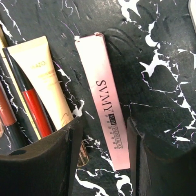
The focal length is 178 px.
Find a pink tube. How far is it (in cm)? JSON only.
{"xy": [105, 98], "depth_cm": 14.3}
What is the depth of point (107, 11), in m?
0.127
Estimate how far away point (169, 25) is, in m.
0.125
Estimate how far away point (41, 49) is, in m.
0.141
